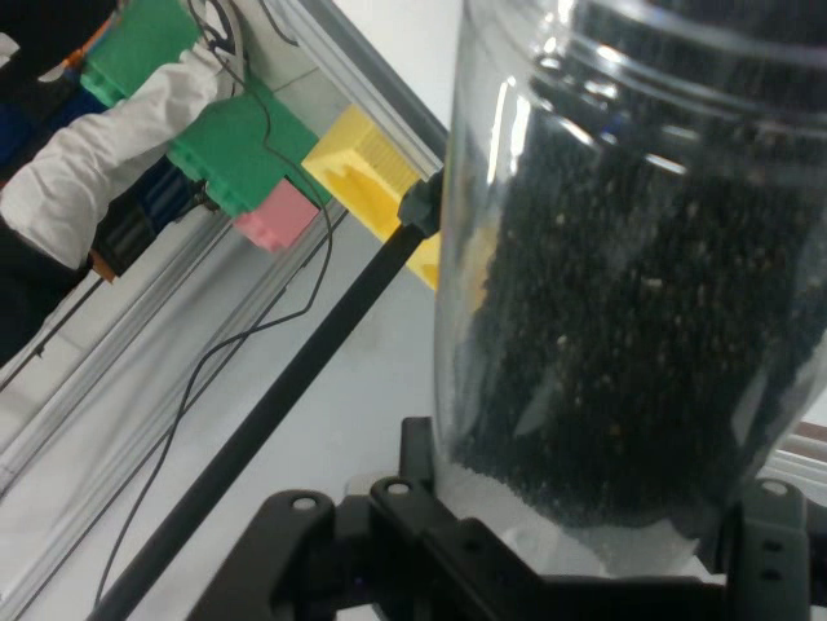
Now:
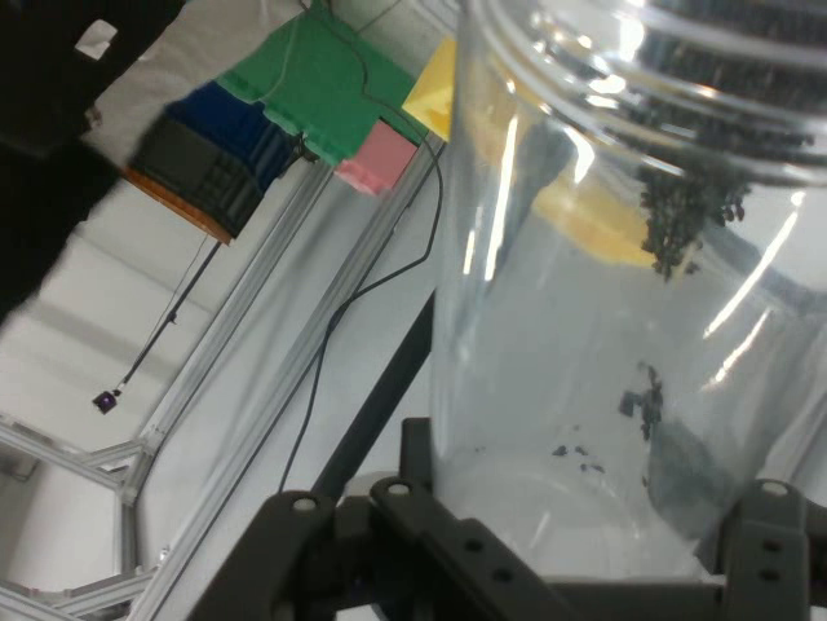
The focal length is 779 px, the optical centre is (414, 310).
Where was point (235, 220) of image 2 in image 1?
[122, 258]
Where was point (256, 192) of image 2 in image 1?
[148, 232]
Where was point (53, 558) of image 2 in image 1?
out of view
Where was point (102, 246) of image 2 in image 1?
out of view
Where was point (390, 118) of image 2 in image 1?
[295, 178]
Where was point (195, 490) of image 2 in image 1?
[38, 539]
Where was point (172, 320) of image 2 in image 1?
[39, 353]
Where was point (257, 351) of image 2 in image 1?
[127, 395]
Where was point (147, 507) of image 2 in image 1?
out of view
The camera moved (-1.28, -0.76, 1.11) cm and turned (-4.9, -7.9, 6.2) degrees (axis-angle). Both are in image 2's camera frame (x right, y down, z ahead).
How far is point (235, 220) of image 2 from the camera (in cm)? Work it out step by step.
Match in image 1: (122, 258)
Lens distortion: small
Corrected for the turn = (122, 258) rotated by (4.9, 7.9, -6.2) degrees = (230, 219)
Disparity in x = 230 - 235 = -5 px, too small to triangulate
Depth ~ 261.4 cm
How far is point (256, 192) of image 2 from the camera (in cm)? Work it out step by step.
Match in image 1: (148, 232)
Lens distortion: small
Corrected for the turn = (148, 232) rotated by (4.9, 7.9, -6.2) degrees = (251, 191)
Disparity in x = 251 - 256 = -5 px, too small to triangulate
Depth ~ 265.2 cm
